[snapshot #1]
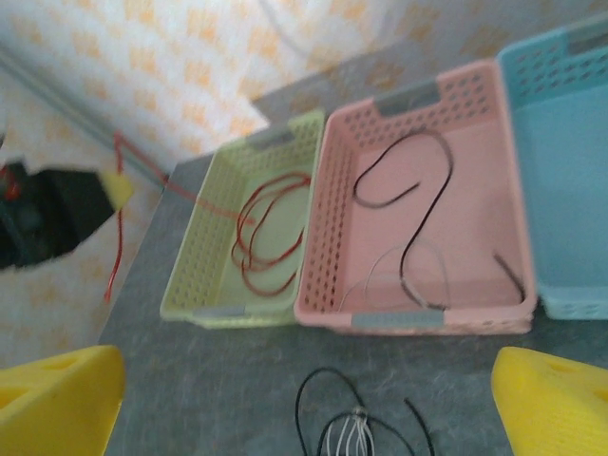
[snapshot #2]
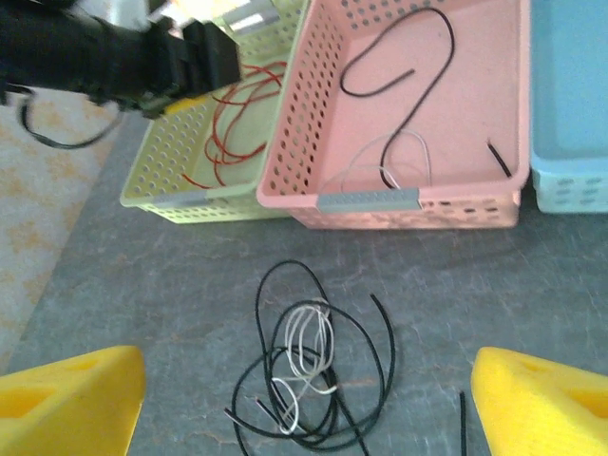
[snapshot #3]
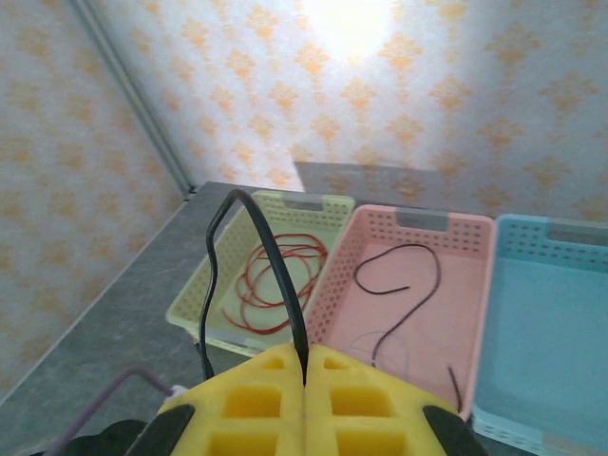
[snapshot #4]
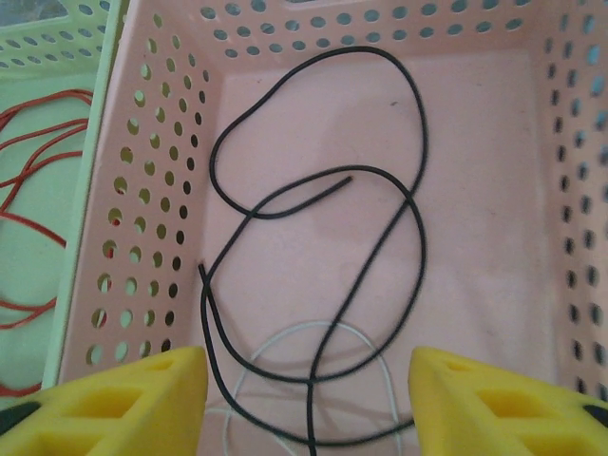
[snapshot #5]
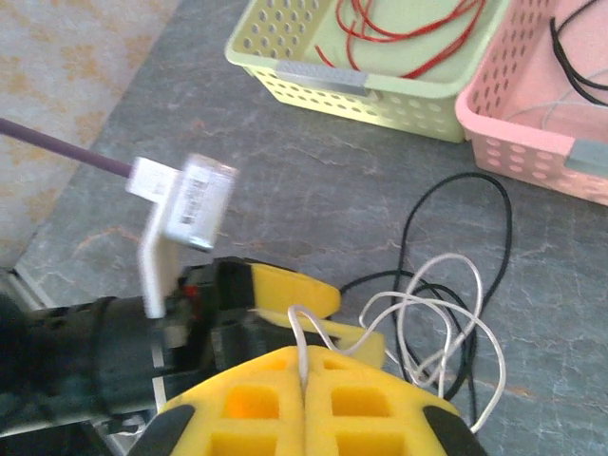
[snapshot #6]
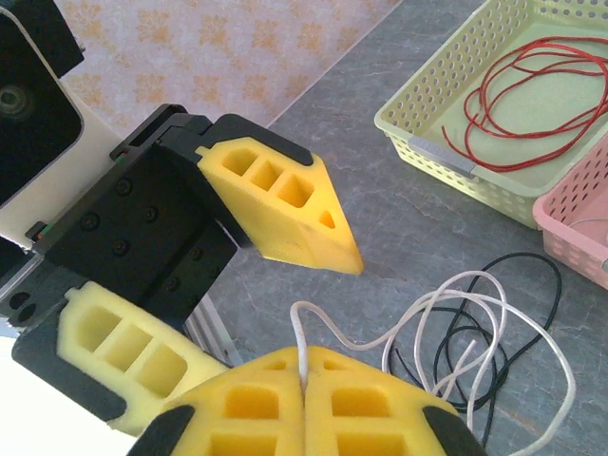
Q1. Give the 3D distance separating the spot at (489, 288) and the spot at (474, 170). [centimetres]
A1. The distance is about 11.8 centimeters.

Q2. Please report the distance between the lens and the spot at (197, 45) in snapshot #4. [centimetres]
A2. Its depth is about 21.8 centimeters.

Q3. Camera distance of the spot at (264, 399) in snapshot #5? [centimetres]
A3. Maybe 7.2 centimeters.

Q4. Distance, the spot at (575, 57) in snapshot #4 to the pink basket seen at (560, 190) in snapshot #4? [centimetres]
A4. About 5.9 centimeters apart.

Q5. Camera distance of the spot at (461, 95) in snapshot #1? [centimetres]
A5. It's about 44.0 centimeters away.

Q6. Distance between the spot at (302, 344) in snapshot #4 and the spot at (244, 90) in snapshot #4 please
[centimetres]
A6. roughly 16.5 centimeters

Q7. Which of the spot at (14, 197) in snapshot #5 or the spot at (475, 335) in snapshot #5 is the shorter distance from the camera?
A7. The spot at (475, 335) in snapshot #5 is closer.

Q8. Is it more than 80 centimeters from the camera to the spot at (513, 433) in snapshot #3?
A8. no

